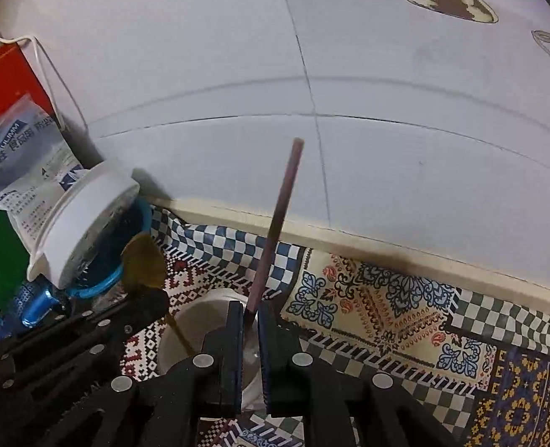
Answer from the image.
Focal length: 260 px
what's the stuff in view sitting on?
A patterned tablecloth
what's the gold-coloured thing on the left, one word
Spoon
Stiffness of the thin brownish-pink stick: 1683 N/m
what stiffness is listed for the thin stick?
The stick's stiffness is listed as 1683 N/m.
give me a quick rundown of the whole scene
A black gripper is holding a thin brownish-pink stick near a white cup that has a gold spoon in it. The cup is on a patterned cloth with checks and floral motifs, against a pale wall. On the left there's a white round container, something blue and a printed packet.
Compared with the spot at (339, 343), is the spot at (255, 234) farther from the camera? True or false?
True.
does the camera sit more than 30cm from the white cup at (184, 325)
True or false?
False.
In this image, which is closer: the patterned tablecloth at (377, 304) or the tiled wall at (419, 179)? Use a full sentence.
Of the patterned tablecloth at (377, 304) and the tiled wall at (419, 179), the shallower in depth is the tiled wall.
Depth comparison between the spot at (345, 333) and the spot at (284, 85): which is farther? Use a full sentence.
In terms of distance to the camera, between the spot at (345, 333) and the spot at (284, 85) the larger belongs to the spot at (345, 333).
